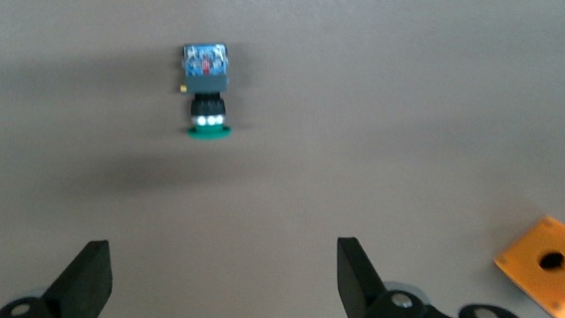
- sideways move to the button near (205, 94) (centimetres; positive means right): -2.3
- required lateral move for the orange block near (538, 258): right
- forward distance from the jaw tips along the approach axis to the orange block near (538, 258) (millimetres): 181
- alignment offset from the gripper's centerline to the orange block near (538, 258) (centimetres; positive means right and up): (28.4, -10.6)
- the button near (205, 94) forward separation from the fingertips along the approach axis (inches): 6.2
